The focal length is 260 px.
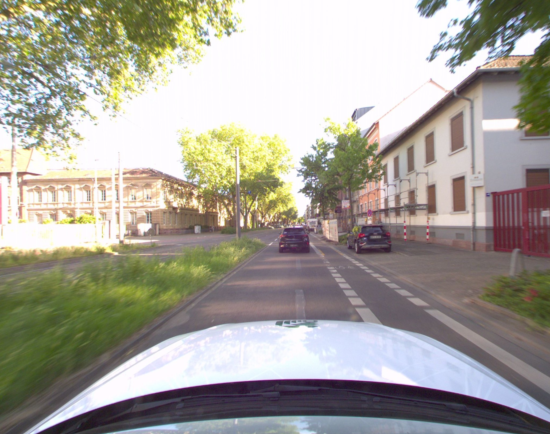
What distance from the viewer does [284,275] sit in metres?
7.83

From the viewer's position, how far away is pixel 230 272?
823cm

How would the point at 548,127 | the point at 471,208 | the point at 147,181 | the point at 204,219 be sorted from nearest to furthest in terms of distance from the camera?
the point at 548,127 → the point at 471,208 → the point at 147,181 → the point at 204,219

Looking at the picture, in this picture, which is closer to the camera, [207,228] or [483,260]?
[483,260]

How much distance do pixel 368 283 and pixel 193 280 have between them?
4331 millimetres

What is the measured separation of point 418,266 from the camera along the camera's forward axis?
878 centimetres

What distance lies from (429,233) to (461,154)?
16.1 feet

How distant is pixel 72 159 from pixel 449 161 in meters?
22.1

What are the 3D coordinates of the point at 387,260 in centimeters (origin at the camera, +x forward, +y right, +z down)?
(1034, 466, 178)

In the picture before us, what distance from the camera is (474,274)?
22.8 ft

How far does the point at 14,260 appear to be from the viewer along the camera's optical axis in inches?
453

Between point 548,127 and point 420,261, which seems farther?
point 420,261

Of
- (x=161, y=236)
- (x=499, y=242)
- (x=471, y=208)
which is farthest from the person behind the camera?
(x=161, y=236)

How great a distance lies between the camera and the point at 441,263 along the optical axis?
9062 mm

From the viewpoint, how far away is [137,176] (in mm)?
46737

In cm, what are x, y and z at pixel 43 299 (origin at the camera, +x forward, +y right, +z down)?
(421, -353, 126)

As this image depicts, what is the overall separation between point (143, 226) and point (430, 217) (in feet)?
132

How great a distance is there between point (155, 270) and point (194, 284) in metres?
1.51

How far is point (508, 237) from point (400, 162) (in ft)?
38.7

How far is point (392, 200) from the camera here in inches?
883

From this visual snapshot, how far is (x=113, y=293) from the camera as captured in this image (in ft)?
14.1

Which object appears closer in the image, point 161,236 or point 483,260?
point 483,260

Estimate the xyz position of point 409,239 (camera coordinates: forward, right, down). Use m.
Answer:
(18.64, 10.05, 1.67)
